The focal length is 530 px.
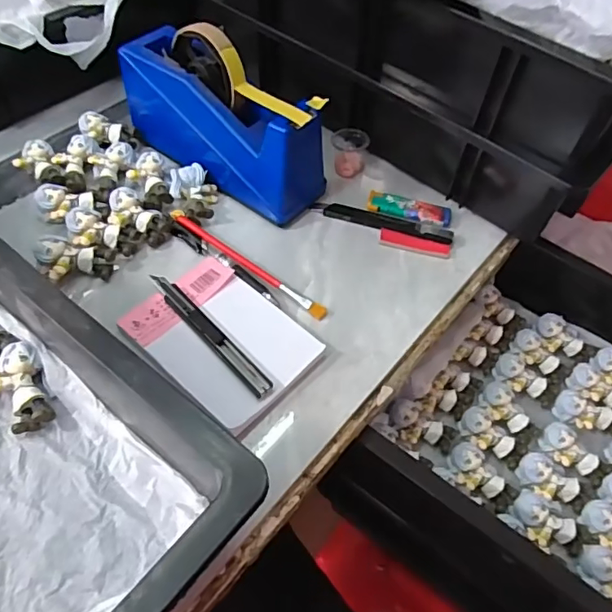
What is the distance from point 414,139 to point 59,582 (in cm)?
48.6

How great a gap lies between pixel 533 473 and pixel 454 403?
0.09 metres

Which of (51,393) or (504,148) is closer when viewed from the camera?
(51,393)

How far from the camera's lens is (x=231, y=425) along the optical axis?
356 mm

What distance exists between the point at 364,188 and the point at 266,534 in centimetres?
33.8

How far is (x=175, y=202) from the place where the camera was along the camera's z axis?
494 mm

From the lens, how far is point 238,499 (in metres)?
0.25

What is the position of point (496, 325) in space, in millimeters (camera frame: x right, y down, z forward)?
(209, 21, 577)

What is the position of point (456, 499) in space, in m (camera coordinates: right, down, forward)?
(0.117, 0.150, 0.410)

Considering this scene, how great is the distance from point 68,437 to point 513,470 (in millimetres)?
389

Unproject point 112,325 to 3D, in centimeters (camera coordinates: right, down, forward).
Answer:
(-14.7, 1.5, 40.1)

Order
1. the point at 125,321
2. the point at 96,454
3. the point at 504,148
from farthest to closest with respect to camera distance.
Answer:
the point at 504,148
the point at 125,321
the point at 96,454

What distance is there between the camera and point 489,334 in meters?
0.57

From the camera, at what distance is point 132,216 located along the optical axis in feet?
1.50

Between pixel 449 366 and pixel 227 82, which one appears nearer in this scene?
pixel 227 82

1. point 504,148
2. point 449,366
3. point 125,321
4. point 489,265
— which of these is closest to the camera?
point 125,321

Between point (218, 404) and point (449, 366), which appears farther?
point (449, 366)

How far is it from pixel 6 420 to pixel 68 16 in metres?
0.40

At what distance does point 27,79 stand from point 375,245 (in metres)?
0.41

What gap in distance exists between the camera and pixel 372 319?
17.17 inches

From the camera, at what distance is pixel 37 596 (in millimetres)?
301

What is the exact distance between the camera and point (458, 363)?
55.3 cm

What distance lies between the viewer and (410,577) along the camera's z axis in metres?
0.60
